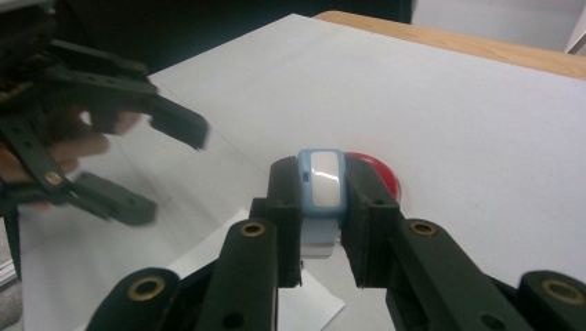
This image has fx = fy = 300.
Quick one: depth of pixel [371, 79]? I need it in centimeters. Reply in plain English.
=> Pixel [371, 79] is at a depth of 36.1 centimeters.
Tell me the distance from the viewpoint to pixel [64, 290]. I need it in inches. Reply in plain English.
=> Pixel [64, 290] sits 8.5 inches from the camera.
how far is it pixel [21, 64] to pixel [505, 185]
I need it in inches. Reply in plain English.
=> Between pixel [21, 64] and pixel [505, 185], the distance is 12.6 inches.
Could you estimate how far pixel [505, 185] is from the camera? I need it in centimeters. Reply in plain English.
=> The depth of pixel [505, 185] is 22.1 centimeters.
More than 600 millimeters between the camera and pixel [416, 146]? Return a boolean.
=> False
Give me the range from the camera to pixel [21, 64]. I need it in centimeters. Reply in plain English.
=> The camera sees pixel [21, 64] at a depth of 16.4 centimeters.
